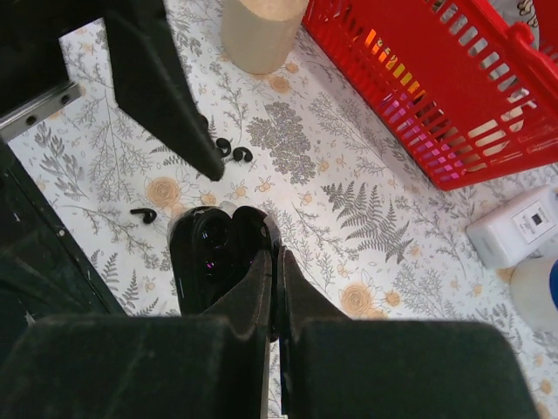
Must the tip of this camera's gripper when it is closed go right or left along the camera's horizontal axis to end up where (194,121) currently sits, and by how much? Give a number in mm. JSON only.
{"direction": "left", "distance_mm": 40}

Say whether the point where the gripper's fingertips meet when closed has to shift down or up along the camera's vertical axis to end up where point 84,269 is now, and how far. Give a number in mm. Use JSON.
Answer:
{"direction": "down", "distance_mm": 45}

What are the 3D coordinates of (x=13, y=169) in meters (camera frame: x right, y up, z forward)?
(-0.312, 0.051, 0.397)

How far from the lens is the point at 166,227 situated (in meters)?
0.423

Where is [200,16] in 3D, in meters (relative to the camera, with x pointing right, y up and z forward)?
(-0.120, 0.298, 0.514)

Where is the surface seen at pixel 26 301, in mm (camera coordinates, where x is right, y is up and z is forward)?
(-272, -95, 364)

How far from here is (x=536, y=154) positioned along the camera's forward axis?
371 millimetres

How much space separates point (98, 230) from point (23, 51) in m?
0.301

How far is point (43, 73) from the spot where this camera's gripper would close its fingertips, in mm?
145

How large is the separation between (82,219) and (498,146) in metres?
0.504

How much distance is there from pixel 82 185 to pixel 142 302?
0.159m

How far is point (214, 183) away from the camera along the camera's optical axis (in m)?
0.452

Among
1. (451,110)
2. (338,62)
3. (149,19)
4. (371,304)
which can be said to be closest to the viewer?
(149,19)

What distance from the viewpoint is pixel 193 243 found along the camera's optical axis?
140 mm

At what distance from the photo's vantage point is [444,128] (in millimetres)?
452

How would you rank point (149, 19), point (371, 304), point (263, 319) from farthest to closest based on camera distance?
point (371, 304)
point (149, 19)
point (263, 319)

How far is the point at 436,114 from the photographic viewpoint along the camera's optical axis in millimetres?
456

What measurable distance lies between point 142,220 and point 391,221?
1.128ft

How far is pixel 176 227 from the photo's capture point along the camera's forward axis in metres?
0.146

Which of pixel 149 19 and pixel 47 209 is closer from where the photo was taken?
pixel 149 19

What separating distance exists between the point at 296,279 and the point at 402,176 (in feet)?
1.545

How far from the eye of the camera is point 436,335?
3.3cm

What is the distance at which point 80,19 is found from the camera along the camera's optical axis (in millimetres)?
146

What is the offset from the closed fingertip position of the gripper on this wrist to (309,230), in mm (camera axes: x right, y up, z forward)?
(42, -4, 321)

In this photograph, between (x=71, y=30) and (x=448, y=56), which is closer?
(x=71, y=30)

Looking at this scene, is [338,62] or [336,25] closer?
[336,25]

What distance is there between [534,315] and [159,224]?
547 mm
